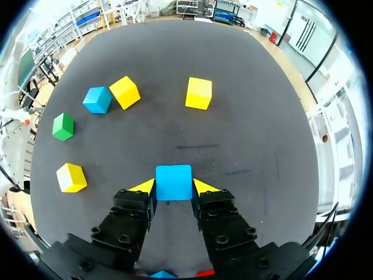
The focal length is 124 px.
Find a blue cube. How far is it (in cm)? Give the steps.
Pixel: (173, 182)
Opposite edges: (156, 183), (192, 182)
Size in the image = √((192 − 156)² + (183 − 182)²) = 36 px
Actual size ≈ 3.0 cm
Distance from the camera = focal length × actual size / size in the image = 124 × 3.0 / 36 = 10.3 cm
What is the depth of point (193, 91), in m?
0.142
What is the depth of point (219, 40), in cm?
25.3
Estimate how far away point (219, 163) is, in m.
0.140
